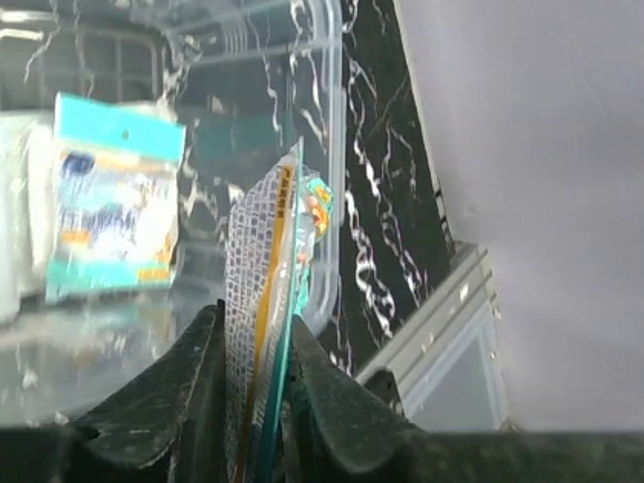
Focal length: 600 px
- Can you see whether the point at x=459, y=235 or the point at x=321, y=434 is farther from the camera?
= point at x=459, y=235
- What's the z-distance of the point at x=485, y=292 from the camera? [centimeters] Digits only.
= 67.2
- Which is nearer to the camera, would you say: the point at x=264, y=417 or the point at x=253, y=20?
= point at x=264, y=417
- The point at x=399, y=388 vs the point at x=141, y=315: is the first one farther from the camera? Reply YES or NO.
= YES
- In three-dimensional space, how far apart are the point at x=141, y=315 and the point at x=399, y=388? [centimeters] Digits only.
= 34.0
